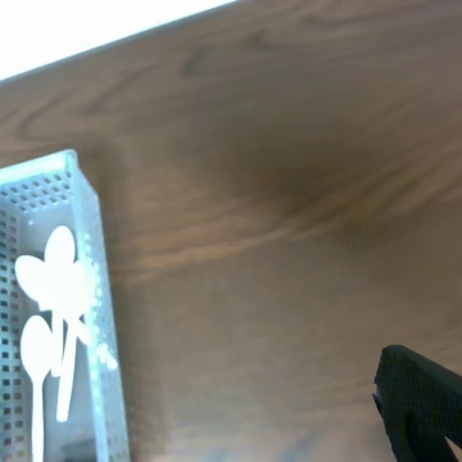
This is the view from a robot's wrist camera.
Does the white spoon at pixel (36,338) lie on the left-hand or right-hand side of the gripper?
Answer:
left
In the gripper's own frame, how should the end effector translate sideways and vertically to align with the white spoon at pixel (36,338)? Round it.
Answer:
left 16 centimeters and down 23 centimeters
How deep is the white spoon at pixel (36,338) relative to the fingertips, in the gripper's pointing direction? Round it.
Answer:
30 centimeters
